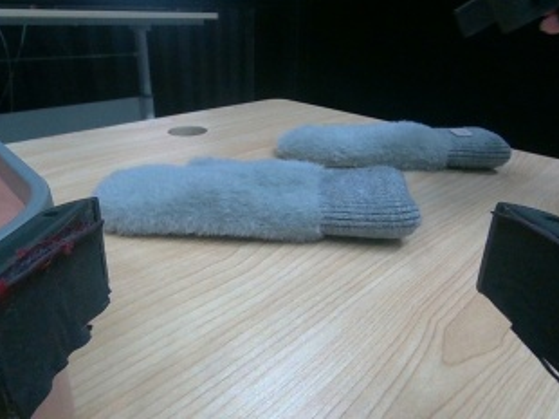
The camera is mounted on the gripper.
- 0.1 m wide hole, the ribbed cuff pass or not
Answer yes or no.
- yes
